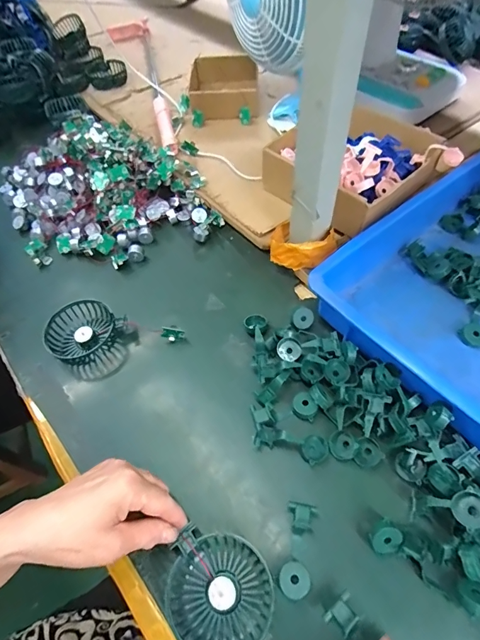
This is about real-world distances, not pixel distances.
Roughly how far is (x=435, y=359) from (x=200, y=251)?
35.7 centimetres

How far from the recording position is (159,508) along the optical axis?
333 millimetres

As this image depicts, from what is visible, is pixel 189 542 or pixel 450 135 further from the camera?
pixel 450 135

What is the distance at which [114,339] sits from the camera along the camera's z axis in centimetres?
49.6

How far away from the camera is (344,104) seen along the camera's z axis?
1.232 ft

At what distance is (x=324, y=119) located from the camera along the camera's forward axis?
378mm

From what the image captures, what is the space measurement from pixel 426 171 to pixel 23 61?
0.854 metres

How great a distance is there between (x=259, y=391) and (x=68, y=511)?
0.719 feet

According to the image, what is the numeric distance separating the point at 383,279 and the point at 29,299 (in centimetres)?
51.0

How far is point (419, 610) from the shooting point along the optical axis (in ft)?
1.060

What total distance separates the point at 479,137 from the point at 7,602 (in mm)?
1027

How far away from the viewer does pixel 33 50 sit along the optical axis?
0.820 metres

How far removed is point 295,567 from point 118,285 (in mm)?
433

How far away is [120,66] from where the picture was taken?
0.853 metres

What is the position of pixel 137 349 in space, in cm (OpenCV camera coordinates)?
(-13.6, 3.9, 49.9)

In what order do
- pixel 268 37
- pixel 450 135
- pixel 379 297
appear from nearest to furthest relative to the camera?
pixel 379 297 < pixel 268 37 < pixel 450 135

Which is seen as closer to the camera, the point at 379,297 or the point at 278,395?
the point at 278,395

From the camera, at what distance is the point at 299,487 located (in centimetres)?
38.8

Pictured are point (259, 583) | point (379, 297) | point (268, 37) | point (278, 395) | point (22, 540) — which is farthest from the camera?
point (268, 37)

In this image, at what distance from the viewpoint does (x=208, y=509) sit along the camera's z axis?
1.204 ft

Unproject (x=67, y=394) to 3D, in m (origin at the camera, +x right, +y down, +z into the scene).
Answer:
(-0.214, 0.092, 0.467)

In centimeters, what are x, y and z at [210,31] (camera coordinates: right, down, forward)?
(-9.4, -92.6, 120.8)

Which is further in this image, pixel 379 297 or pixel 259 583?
pixel 379 297
